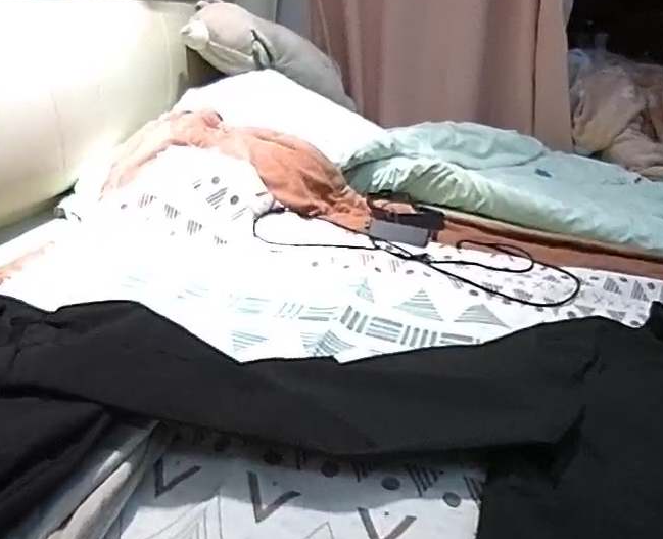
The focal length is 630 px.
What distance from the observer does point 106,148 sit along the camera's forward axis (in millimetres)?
1114

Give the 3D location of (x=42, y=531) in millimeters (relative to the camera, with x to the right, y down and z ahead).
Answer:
(-164, 135, 299)

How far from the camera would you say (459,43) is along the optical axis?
160.9cm

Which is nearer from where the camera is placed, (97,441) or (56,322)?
(97,441)

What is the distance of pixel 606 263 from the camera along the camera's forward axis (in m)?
0.99

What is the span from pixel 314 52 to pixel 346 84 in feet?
0.83

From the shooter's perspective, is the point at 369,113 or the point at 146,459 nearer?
the point at 146,459

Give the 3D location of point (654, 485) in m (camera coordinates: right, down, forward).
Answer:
(0.251, 0.162, 0.421)

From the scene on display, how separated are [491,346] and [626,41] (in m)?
1.66

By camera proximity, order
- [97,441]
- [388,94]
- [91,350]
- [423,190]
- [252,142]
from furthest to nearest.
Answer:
[388,94] > [423,190] > [252,142] > [91,350] > [97,441]

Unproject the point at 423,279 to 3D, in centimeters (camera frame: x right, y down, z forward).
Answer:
(11.8, 1.3, 80.4)

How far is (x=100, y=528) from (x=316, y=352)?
12.14 inches

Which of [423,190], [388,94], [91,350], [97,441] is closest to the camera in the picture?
[97,441]

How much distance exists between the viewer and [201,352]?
448mm

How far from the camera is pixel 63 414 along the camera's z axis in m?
0.36

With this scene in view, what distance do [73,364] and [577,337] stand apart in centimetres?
51.6

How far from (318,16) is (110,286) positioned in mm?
1257

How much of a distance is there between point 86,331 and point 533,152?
1.26m

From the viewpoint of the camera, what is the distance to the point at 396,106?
1.73 metres

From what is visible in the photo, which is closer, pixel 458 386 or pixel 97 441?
pixel 97 441

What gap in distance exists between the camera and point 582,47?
180.9 centimetres

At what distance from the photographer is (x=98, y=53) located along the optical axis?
3.527 ft

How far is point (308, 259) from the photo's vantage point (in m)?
0.85
